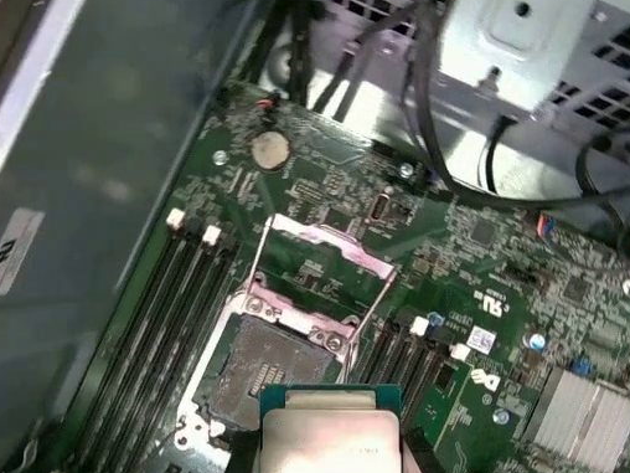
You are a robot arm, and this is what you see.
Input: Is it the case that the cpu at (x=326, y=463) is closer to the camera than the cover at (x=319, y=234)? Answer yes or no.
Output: yes
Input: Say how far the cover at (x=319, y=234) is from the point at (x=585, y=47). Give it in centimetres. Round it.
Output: approx. 15 centimetres
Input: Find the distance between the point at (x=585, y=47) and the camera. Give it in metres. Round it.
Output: approx. 0.23 metres
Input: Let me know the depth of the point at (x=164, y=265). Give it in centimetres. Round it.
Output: approx. 26 centimetres
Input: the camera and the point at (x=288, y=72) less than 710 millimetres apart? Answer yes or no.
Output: yes
